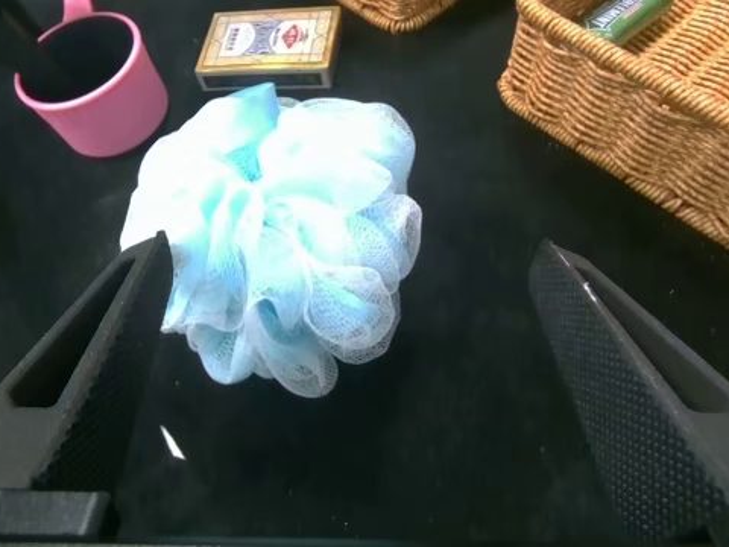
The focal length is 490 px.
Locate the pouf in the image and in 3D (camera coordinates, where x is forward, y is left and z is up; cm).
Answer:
(280, 213), at (18.3, 3.2, 2.2)

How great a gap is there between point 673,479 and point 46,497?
88mm

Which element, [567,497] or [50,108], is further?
[50,108]

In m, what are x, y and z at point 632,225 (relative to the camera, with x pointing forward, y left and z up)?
(0.276, -0.141, 0.025)

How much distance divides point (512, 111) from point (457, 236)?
0.096 meters

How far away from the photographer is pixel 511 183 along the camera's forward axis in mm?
293

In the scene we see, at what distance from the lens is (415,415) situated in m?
0.241

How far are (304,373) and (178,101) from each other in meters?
0.248

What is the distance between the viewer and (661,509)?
0.080 metres

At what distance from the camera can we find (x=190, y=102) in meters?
0.348

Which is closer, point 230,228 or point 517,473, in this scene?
point 230,228

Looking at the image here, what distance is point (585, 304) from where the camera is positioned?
0.336 ft

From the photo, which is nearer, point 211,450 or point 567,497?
point 567,497

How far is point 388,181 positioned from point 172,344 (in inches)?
6.06

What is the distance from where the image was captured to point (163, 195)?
0.610 feet

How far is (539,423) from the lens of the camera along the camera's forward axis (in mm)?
235

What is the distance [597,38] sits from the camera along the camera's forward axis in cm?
24.4

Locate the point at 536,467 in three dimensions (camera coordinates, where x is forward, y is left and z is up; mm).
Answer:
(227, -76, -87)
